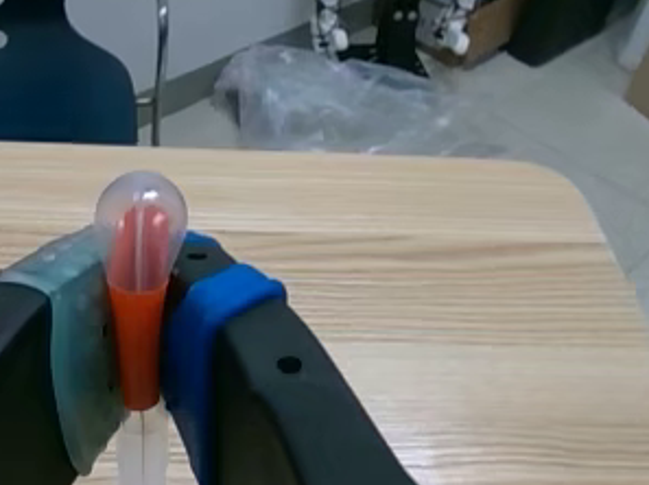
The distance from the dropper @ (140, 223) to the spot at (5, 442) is 3.1cm.
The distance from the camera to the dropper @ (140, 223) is 10.5cm.
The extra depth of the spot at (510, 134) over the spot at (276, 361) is 165.4cm.
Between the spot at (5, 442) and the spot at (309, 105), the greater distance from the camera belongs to the spot at (309, 105).
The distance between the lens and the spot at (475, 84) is 186.1cm.
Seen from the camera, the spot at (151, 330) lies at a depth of 11.1cm.
